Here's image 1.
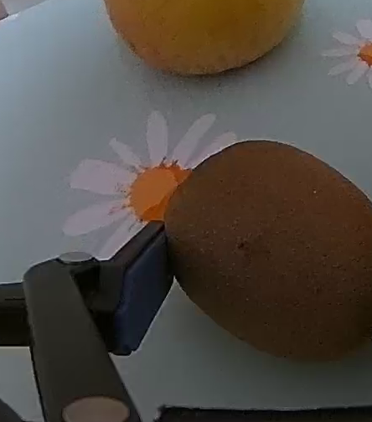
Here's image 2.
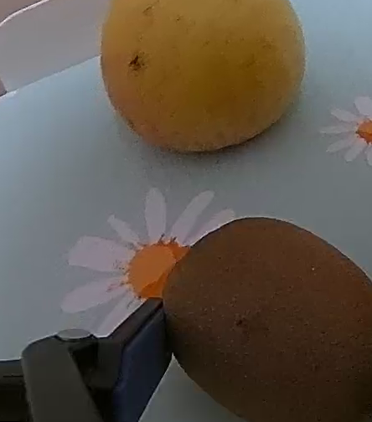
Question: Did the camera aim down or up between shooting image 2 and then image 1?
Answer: down

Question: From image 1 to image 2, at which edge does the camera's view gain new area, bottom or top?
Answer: top

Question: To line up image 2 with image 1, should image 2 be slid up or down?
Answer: up

